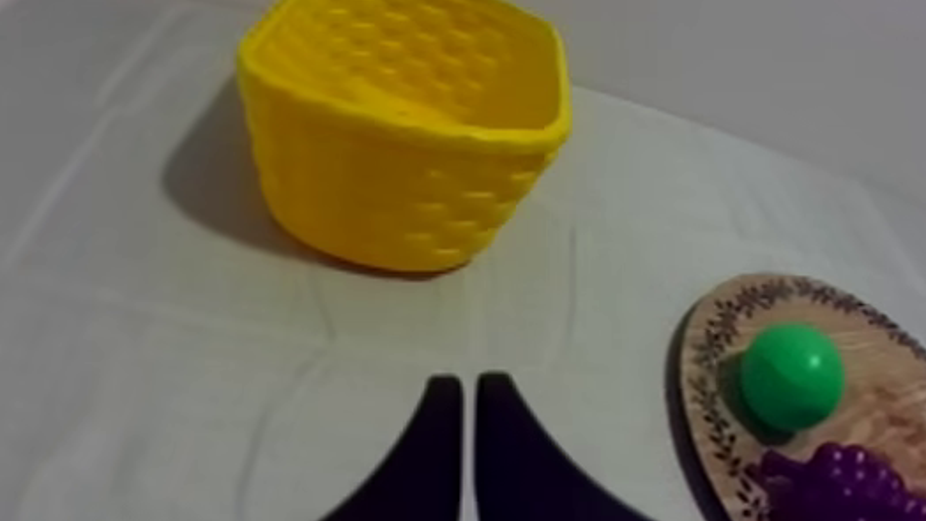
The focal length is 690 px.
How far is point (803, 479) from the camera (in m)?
0.341
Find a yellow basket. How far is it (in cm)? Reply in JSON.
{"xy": [403, 73], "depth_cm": 54.3}
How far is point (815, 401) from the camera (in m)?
0.372
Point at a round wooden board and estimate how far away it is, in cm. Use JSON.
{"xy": [907, 412], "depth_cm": 43.5}
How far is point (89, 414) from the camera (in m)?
0.286
